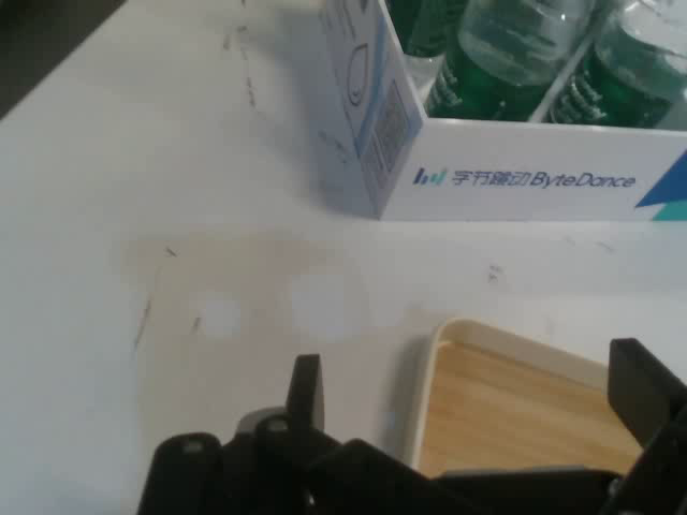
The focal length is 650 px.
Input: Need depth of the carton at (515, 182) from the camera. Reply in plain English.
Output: About 38.4 centimetres.
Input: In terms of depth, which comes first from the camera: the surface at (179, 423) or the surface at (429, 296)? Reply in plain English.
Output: Looks like the surface at (179, 423).
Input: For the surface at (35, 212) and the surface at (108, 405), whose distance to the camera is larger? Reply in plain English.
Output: Farther: the surface at (35, 212)
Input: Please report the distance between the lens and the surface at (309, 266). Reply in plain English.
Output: Somewhere near 35.3 centimetres.
